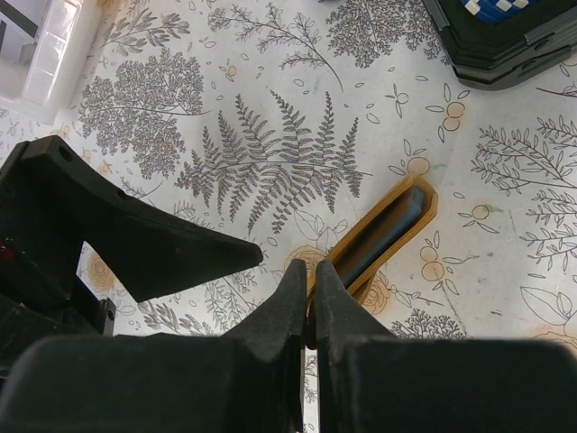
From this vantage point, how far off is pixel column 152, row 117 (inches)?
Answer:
13.1 inches
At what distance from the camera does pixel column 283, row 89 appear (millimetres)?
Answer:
269 millimetres
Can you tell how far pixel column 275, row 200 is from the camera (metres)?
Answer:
0.272 metres
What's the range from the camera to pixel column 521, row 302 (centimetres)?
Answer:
19.4 centimetres
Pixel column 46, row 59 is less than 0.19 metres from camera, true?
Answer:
no
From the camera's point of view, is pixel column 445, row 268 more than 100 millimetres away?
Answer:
yes
